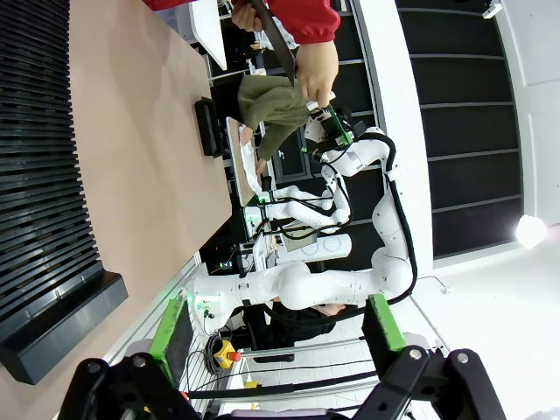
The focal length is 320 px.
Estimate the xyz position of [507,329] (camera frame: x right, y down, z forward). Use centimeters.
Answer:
(287.0, 144.0, 306.7)

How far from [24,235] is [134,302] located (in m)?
0.233

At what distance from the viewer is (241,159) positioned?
2.164 meters

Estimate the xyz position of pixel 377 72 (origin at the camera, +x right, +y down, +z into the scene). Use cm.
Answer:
(149.4, -217.7, 435.1)

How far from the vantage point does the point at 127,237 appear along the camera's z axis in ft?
1.419

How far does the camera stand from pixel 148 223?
1.665ft

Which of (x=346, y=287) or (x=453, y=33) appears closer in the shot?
(x=346, y=287)

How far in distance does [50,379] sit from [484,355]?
12.898 ft

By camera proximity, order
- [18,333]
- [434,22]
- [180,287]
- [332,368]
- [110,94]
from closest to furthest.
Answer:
[18,333] < [110,94] < [180,287] < [332,368] < [434,22]

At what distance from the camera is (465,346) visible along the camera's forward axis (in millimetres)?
3103

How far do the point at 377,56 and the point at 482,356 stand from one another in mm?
4372

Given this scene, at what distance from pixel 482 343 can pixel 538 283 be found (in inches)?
70.42

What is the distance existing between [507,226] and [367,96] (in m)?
3.696

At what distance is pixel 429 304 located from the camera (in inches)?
164.35

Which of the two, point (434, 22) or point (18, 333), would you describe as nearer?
point (18, 333)

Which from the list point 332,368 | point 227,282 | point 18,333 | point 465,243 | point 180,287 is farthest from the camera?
point 465,243

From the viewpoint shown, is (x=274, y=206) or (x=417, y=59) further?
(x=417, y=59)

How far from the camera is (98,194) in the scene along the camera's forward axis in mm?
371

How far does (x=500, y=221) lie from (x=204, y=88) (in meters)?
6.017

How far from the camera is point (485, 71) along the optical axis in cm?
435.8

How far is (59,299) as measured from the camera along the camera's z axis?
240 millimetres

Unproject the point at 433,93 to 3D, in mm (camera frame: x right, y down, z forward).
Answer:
(2538, -2007, 4545)

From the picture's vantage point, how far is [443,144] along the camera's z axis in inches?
186.93
